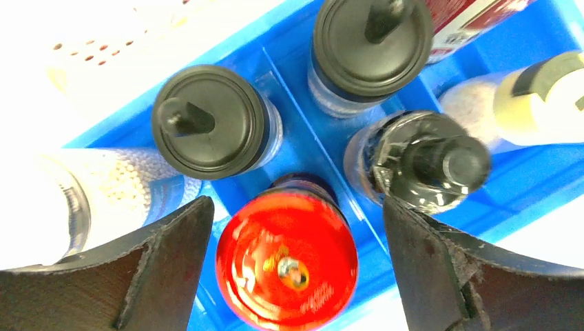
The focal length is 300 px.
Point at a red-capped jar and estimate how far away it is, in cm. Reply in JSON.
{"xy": [286, 267], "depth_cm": 13.2}
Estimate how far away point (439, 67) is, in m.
0.258
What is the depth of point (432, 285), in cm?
9.6
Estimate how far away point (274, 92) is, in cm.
25.6
